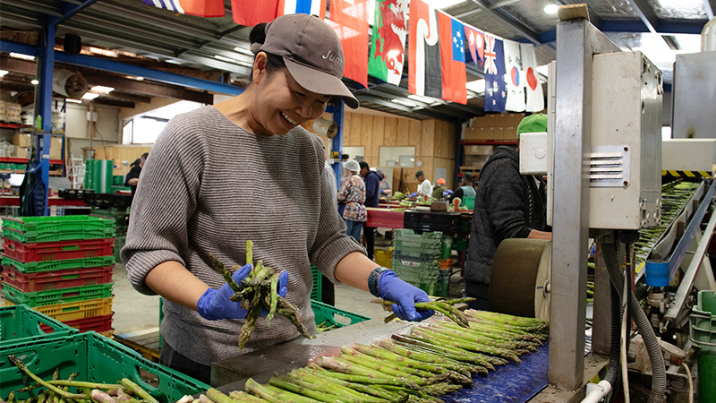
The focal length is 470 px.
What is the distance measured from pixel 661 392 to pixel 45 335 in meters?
2.51

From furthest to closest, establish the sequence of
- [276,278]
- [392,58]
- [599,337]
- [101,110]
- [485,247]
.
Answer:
[101,110] > [392,58] > [485,247] > [599,337] > [276,278]

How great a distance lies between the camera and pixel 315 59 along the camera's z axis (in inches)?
58.5

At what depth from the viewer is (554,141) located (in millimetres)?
1412

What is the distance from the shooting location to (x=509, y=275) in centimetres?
211

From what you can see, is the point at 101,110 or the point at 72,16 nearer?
the point at 72,16

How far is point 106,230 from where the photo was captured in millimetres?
4625

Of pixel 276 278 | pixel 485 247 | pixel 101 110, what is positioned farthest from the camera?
pixel 101 110

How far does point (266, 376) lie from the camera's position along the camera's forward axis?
1377 mm

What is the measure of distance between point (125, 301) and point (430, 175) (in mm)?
12520

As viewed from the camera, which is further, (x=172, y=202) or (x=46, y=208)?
(x=46, y=208)

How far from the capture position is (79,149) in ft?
68.4

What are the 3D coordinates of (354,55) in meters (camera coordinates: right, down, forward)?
(-0.04, -1.89, 6.04)

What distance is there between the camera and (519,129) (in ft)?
9.68

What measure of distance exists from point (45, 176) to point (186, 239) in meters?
7.58

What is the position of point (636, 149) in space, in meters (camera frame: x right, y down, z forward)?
(0.80, -0.15, 1.35)

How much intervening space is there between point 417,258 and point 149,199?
18.5 feet

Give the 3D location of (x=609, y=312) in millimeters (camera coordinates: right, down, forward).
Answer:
(951, 417, 1764)

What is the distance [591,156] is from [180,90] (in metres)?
13.4

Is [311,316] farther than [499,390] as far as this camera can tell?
Yes

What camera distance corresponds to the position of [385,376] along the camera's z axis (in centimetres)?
137

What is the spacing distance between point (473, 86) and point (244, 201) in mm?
12450

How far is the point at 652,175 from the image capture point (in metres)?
1.57
